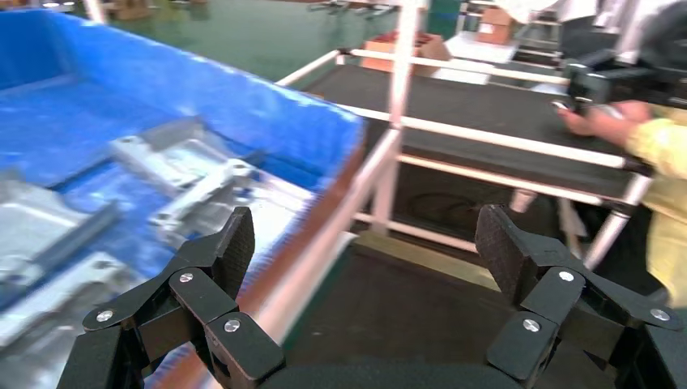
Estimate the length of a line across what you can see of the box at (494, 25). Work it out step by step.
Real span ≈ 26.2 cm
Edge pixels: (480, 22), (511, 29)
Apparent span = √((511 - 480)² + (29 - 22)²) = 32 px
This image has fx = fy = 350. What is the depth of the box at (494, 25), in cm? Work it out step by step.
Depth = focal length · real span / apparent span = 350 · 26.2 / 32 = 286.6 cm
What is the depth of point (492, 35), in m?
2.938
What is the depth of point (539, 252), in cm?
11.5
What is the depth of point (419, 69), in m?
1.600
